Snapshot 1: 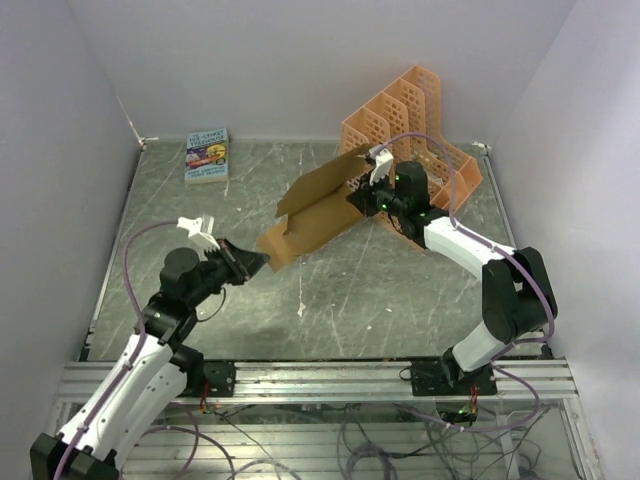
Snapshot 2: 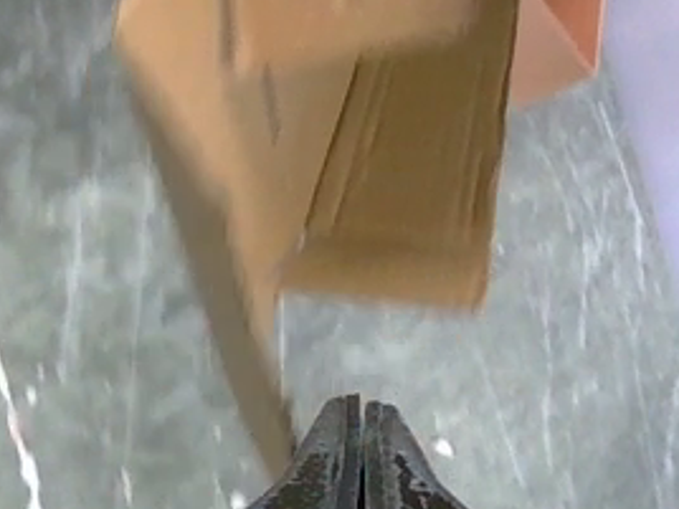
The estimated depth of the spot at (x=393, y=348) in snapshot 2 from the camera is 48.6cm.
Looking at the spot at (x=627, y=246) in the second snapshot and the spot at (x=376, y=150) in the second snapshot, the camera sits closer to the spot at (x=376, y=150) in the second snapshot.
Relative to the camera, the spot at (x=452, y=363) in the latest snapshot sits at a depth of 52.1cm.
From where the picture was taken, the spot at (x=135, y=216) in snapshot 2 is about 38.6cm away.
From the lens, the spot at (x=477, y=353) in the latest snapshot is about 54.1cm away.
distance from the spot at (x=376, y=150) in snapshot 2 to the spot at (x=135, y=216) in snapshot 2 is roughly 15.2cm
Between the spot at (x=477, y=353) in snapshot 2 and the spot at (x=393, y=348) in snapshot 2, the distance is 7.4cm.
